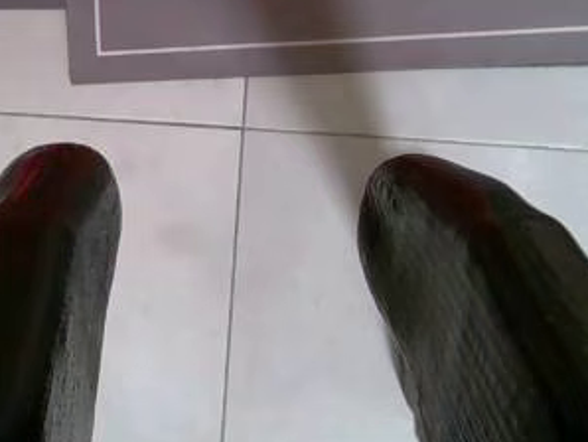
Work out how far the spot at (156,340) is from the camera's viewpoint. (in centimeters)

71.1

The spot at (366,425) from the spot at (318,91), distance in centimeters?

28.5

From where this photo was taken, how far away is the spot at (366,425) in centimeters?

71.7

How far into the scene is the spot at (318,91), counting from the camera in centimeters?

67.5

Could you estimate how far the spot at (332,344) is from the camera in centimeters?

70.8

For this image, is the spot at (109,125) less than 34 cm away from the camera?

no

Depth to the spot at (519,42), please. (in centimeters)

64.2

